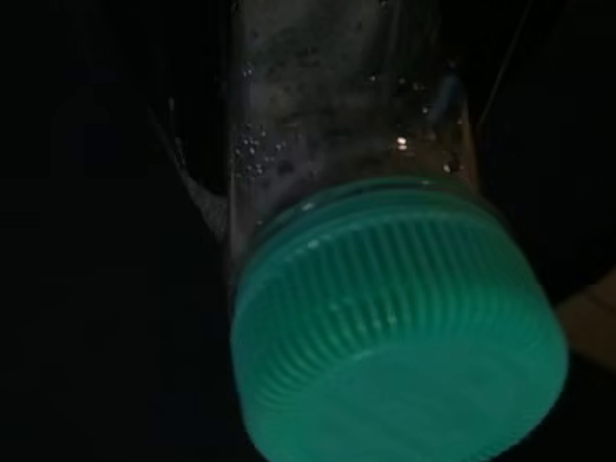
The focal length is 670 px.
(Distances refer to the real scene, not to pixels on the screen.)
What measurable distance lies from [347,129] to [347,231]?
0.01 metres

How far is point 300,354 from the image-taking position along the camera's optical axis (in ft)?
0.20

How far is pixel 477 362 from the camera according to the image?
64mm

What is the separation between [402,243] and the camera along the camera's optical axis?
62 millimetres

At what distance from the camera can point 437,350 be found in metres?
0.06

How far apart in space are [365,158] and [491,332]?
22 millimetres

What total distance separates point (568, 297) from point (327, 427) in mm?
682

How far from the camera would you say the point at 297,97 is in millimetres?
75

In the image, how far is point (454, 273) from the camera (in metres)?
0.06

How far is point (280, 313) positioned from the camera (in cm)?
6.3

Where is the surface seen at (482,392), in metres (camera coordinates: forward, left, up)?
(0.067, -0.017, -0.016)

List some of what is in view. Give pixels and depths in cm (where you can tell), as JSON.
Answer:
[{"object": "clear plastic bottle", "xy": [337, 72]}, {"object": "teal cap", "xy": [397, 340], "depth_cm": 6.0}]

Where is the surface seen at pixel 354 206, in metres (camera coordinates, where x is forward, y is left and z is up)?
(0.064, -0.004, 0.002)

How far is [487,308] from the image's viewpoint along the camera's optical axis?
61 mm
